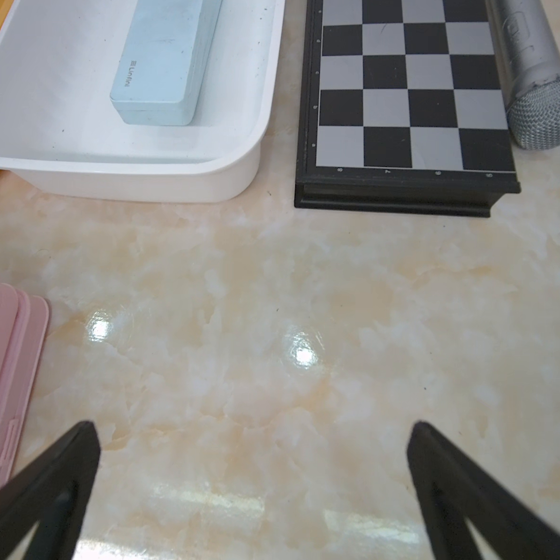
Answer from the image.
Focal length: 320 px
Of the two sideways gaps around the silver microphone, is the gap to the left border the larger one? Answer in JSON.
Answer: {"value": "yes"}
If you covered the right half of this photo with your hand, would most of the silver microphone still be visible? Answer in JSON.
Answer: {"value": "no"}
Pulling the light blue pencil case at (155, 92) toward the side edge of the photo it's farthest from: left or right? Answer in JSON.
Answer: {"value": "right"}
